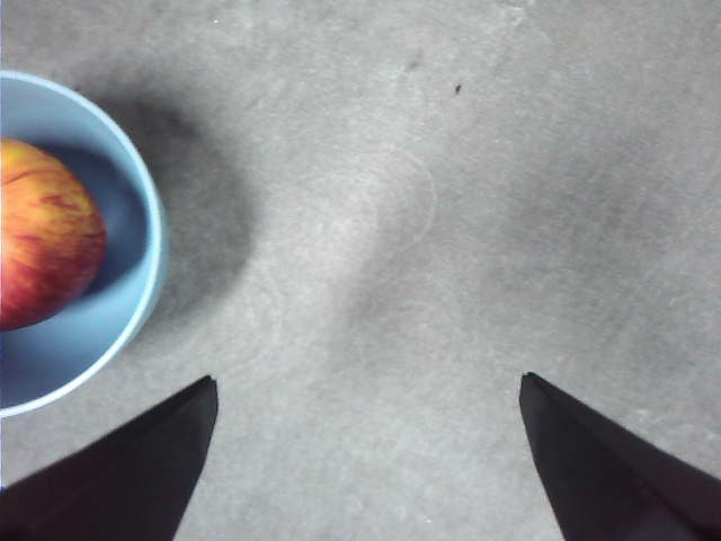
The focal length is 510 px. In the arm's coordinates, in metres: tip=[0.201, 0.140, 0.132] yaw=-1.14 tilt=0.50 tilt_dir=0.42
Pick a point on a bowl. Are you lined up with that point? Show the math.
Bowl: pixel (49, 357)
Where the gripper would land: (368, 364)
Gap right in the picture ≈ -0.123 m
Gap up in the picture ≈ 0.004 m
Picture right, in the arm's axes = (cos(yaw), sin(yaw)) = (cos(-1.14), sin(-1.14)) = (0.418, -0.909)
Picture up, in the arm's axes = (-sin(yaw), cos(yaw)) = (0.909, 0.418)
Move = gap right * picture right + gap up * picture up = -0.123 * (0.418, -0.909) + 0.004 * (0.909, 0.418) = (-0.048, 0.113) m
New position = tip + move = (0.201, 0.140) + (-0.048, 0.113) = (0.153, 0.253) m
Length of the move = sqrt((-0.048)^2 + 0.113^2) = 0.123 m
Lined up (within 0.02 m)? 0.123 >= 0.02, so no
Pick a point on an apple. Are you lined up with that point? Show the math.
Apple: pixel (53, 225)
Where the gripper would land: (368, 364)
Gap right in the picture ≈ -0.108 m
Gap up in the picture ≈ 0.050 m
Picture right, in the arm's axes = (cos(yaw), sin(yaw)) = (cos(-1.14), sin(-1.14)) = (0.418, -0.909)
Picture up, in the arm's axes = (-sin(yaw), cos(yaw)) = (0.909, 0.418)
Move = gap right * picture right + gap up * picture up = -0.108 * (0.418, -0.909) + 0.050 * (0.909, 0.418) = (0.000, 0.119) m
New position = tip + move = (0.201, 0.140) + (0.000, 0.119) = (0.201, 0.259) m
Length of the move = sqrt(0.000^2 + 0.119^2) = 0.119 m
Lined up (within 0.02 m)? 0.119 >= 0.02, so no
